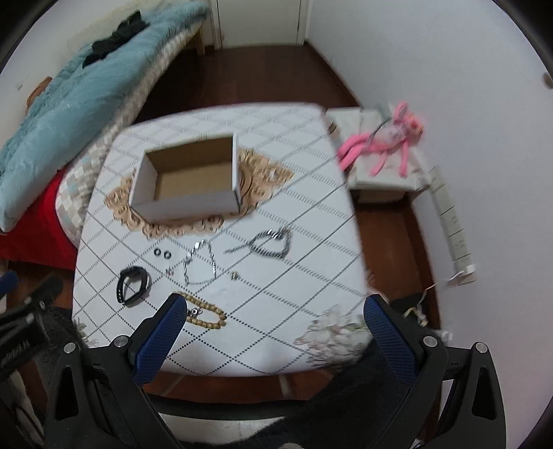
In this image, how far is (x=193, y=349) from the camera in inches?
10.90

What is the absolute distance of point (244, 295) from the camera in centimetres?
31.2

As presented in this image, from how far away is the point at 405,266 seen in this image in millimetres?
784

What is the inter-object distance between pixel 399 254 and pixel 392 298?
19.4 cm

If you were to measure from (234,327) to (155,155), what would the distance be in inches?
13.26

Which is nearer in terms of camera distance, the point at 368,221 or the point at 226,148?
the point at 226,148

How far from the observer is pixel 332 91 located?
4.041 ft

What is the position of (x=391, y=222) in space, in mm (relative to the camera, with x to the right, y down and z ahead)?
(523, -56, 855)

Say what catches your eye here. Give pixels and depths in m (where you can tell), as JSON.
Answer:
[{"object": "thin silver chain necklace", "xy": [200, 264]}, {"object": "open white cardboard box", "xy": [187, 179], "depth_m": 0.380}]

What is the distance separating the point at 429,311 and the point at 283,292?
780 millimetres

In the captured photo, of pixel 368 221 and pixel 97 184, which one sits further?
pixel 368 221

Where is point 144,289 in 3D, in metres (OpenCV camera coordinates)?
(-0.216, 0.092, 0.299)

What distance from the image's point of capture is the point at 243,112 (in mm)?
460

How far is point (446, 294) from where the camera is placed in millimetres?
604

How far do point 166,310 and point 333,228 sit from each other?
1.017 ft

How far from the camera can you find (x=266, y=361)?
27.6 centimetres

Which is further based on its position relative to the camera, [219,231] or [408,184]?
[408,184]

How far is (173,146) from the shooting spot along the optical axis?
33.2 centimetres
